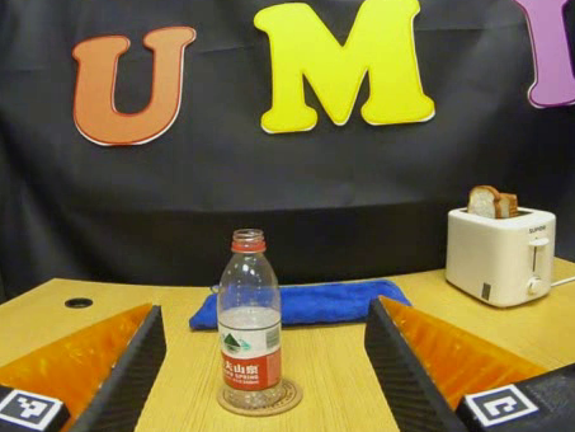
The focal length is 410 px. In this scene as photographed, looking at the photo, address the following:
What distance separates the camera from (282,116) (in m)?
0.709

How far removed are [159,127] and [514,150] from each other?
698 millimetres

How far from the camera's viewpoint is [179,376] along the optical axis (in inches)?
17.09

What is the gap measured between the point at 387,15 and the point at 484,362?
29.48 inches

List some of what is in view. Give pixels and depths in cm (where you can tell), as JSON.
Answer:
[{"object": "white toaster", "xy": [500, 254], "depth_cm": 52.3}, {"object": "water bottle", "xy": [250, 323]}, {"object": "coaster", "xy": [259, 407], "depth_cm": 36.2}, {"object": "folded blue cloth", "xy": [306, 301], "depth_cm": 61.6}, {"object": "square black-and-white marker", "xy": [28, 408], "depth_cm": 7.1}]

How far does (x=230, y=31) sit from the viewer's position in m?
0.715

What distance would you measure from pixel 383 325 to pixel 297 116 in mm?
621

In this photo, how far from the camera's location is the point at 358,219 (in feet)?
2.362

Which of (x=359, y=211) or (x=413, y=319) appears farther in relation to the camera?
(x=359, y=211)

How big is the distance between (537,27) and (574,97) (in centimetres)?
18.1

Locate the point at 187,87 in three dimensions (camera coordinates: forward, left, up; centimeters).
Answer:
(73.2, 19.6, 28.0)

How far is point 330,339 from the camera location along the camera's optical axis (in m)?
0.524

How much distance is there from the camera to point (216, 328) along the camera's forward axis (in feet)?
1.900

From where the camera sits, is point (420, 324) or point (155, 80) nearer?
point (420, 324)

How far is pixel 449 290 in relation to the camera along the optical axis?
2.111 feet

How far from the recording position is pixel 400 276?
2.449ft

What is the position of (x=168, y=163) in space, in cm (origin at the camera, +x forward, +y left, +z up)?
(74.1, 22.7, 10.9)

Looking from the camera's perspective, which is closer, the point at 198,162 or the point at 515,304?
the point at 515,304
